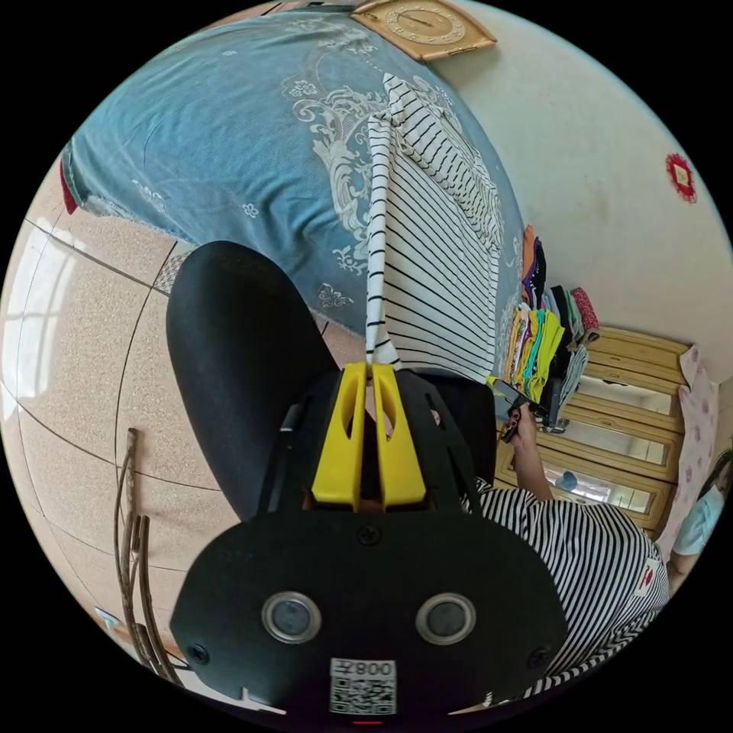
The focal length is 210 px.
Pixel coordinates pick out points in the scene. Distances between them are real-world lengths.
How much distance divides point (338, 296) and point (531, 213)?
6.101 feet

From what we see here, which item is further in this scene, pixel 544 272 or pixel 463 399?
pixel 544 272

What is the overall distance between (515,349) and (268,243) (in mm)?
1368

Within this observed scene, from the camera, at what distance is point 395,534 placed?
0.048 m

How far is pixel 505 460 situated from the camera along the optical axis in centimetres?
223.6

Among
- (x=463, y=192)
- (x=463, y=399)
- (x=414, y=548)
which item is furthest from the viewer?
(x=463, y=399)

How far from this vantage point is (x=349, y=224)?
1.115ft

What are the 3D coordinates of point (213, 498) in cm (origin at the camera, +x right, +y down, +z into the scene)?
(-92.2, 74.2, 93.6)

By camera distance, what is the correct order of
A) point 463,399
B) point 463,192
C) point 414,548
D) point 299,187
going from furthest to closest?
point 463,399 → point 463,192 → point 299,187 → point 414,548

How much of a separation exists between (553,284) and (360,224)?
7.930 feet

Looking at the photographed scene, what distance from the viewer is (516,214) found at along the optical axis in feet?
3.580

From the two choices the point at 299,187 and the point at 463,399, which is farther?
the point at 463,399

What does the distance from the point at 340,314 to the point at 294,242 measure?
8.81 inches

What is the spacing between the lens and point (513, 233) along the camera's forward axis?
1.053 metres

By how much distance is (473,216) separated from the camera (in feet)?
2.061

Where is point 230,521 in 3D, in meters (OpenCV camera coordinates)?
(-0.877, 0.940, 0.983)

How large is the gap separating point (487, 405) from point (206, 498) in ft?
5.189

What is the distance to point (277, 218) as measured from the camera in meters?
0.313

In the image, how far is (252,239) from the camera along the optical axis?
1.176 ft

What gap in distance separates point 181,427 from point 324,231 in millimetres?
1121

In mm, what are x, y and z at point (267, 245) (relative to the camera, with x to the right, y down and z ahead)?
(-212, -265, 373)

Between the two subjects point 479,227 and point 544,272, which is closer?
point 479,227

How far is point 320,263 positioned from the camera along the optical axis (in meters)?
0.420
